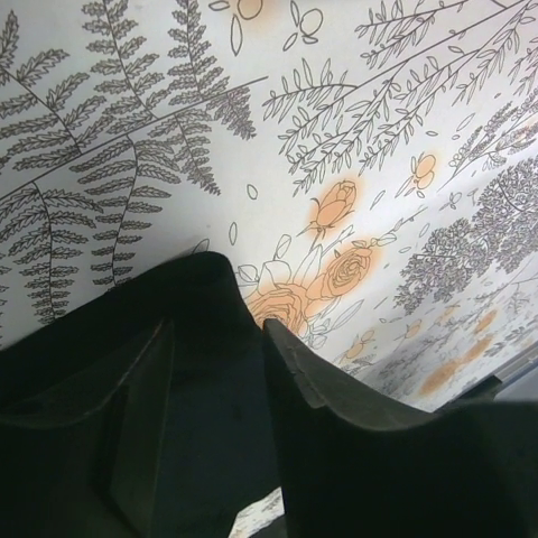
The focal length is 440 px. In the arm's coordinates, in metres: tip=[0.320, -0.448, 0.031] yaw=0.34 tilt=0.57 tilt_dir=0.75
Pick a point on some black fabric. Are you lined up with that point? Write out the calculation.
Black fabric: at (218, 467)
Where the gripper would land: (208, 317)
Gap right in the picture ≈ 0.006 m
Gap up in the picture ≈ -0.115 m
Picture right, in the arm's axes = (cos(yaw), sin(yaw)) = (cos(0.34), sin(0.34)) = (0.943, 0.333)
Picture up, in the arm's axes = (-sin(yaw), cos(yaw)) = (-0.333, 0.943)
Move = gap right · picture right + gap up · picture up = 0.006 · (0.943, 0.333) + (-0.115) · (-0.333, 0.943) = (0.044, -0.106) m
Target = tip + move = (0.320, -0.448) + (0.044, -0.106) = (0.364, -0.554) m
Length of the move = √(0.044² + (-0.106)²) = 0.115 m
Lined up (within 0.02 m)? 0.115 ≥ 0.02, so no
